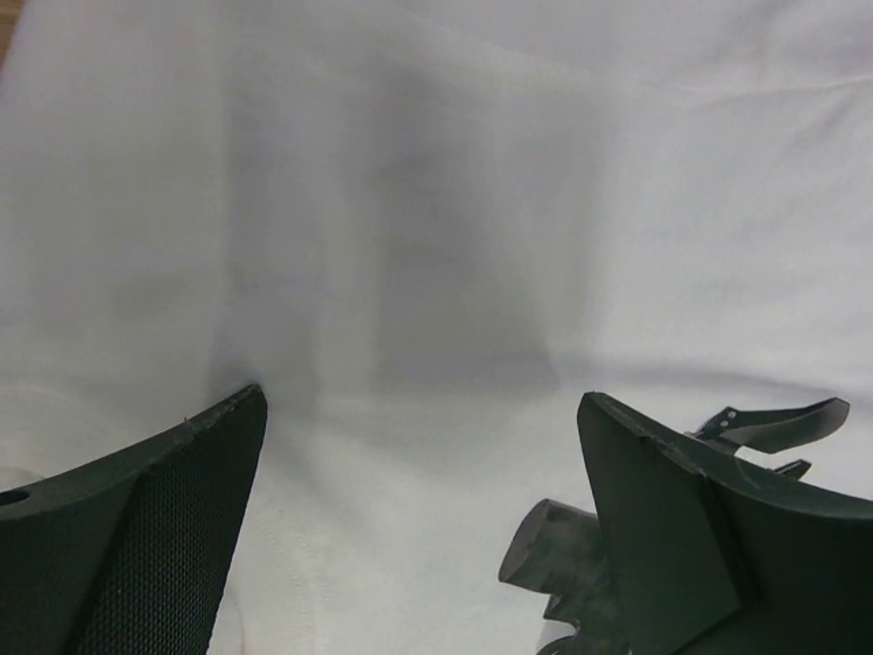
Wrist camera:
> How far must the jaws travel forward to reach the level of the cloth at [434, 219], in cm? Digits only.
3.4
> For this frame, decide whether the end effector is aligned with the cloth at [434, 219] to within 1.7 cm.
Nope.
